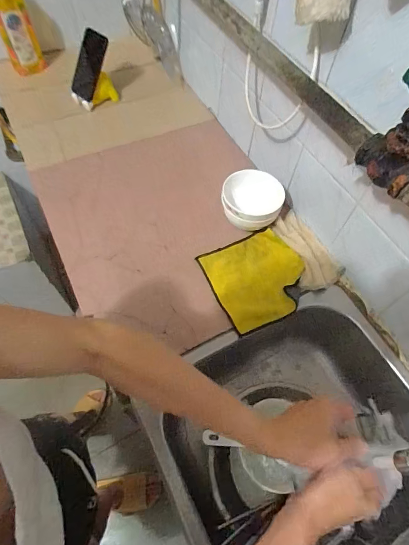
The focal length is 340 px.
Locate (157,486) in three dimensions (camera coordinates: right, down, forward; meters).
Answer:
(-0.144, 0.668, 1.079)

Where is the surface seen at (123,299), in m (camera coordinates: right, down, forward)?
(-0.140, 0.046, 0.590)

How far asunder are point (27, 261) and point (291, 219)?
0.796 meters

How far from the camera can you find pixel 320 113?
427 millimetres

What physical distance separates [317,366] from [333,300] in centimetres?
16.5

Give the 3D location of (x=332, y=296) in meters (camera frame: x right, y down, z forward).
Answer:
(0.233, 0.044, 0.609)

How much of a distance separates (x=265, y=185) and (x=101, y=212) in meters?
0.353

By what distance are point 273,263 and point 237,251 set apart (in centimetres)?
7.2

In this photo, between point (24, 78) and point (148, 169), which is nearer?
point (148, 169)

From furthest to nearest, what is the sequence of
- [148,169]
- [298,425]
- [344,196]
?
[148,169]
[344,196]
[298,425]

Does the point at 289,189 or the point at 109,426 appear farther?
the point at 109,426

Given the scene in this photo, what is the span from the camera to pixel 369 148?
377 millimetres

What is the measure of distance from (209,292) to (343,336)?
0.995 ft

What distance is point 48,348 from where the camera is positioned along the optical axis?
0.963ft

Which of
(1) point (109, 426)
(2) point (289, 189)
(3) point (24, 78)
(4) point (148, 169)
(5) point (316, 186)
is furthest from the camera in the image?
(1) point (109, 426)

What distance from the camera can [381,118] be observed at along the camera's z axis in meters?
0.440

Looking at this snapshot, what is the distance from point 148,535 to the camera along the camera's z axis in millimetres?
1016

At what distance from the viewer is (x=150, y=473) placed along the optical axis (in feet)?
3.595

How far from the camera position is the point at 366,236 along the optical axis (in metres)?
0.547

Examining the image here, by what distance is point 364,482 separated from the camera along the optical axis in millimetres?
346

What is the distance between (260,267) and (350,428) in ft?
1.054

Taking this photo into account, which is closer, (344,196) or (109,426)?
(344,196)

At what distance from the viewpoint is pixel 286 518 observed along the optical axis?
33.1 centimetres
